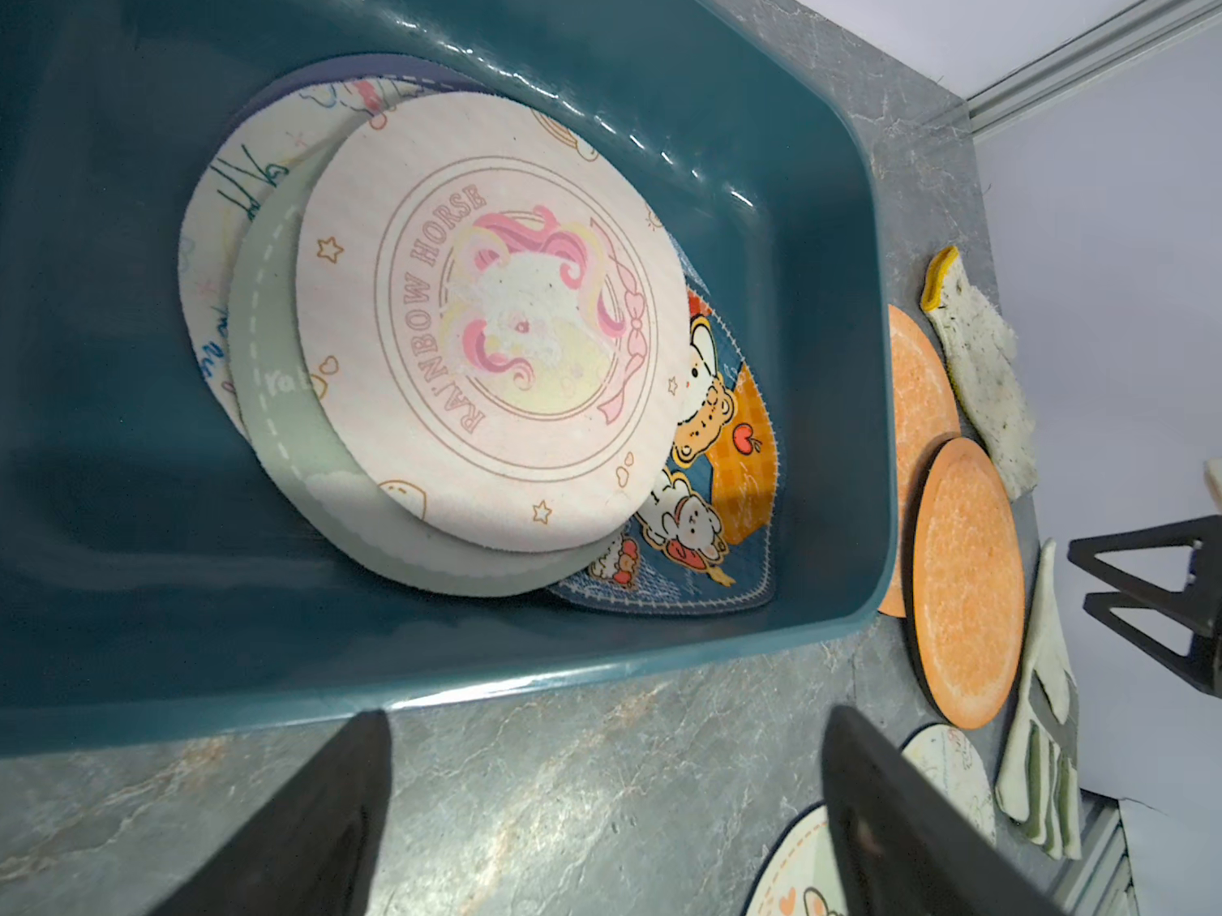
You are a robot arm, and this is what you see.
**Range to the pink coaster (millimeters)?**
216 mm

**Would the pink coaster make it through a 100 mm-wide passage? (yes/no)**
no

**Camera distance of the teal storage box (millimeters)?**
154 mm

**How long would a straight line from the pink coaster at pixel (x=492, y=279) to the teal storage box at pixel (x=70, y=579) be (millimeters)?**
157 mm

